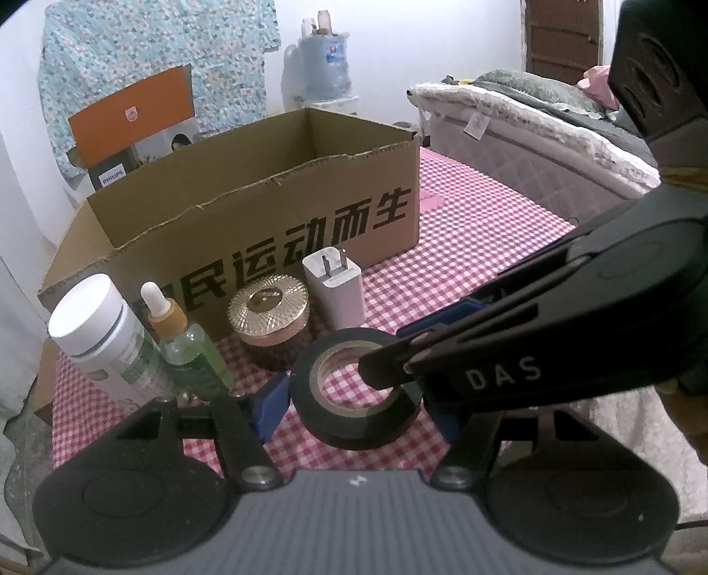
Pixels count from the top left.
Operator: Work out how far the green dropper bottle at 190,349 is from the camera's viewpoint. Answer in a sentence.
Robot: In camera coordinates, the green dropper bottle at 190,349 has a depth of 0.18 metres.
Operator: Depth comparison between the white-capped bottle at 102,340 and the gold-lidded jar at 270,314: which is farther? Answer in a sentence.
Robot: Between the white-capped bottle at 102,340 and the gold-lidded jar at 270,314, the greater distance from the camera belongs to the gold-lidded jar.
Operator: Please tell me the depth of the orange-and-white carton at 132,110 as seen from the camera. Answer in a sentence.
Robot: As far as I can tell, the orange-and-white carton at 132,110 is 0.77 metres from the camera.
